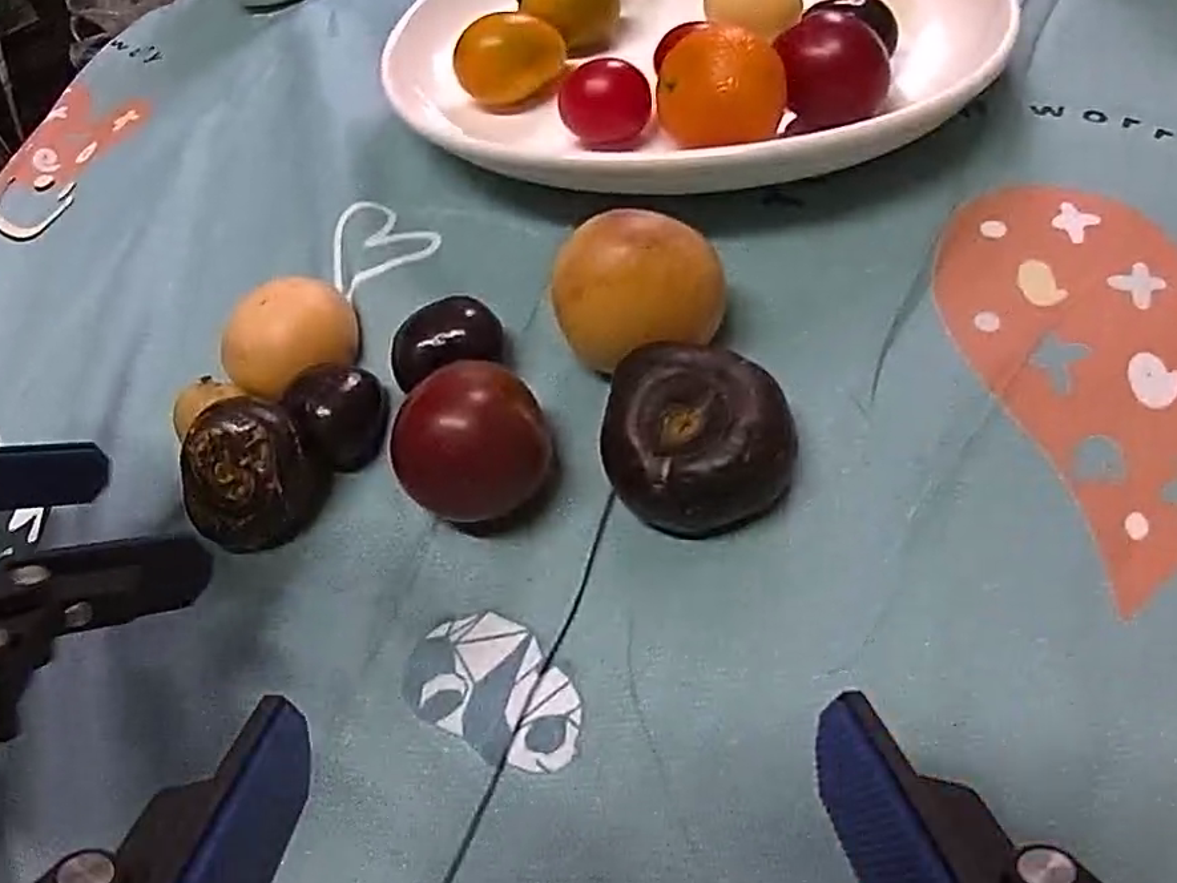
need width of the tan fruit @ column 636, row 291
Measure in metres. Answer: 0.044 metres.
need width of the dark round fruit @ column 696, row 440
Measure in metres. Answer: 0.046 metres.
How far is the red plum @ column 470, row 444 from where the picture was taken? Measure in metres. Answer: 0.186 metres.
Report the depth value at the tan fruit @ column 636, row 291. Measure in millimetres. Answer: 193 millimetres.
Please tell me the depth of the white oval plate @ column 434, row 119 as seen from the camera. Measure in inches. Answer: 10.5 inches.
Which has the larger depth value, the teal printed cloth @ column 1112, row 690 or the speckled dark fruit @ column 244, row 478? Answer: The speckled dark fruit.
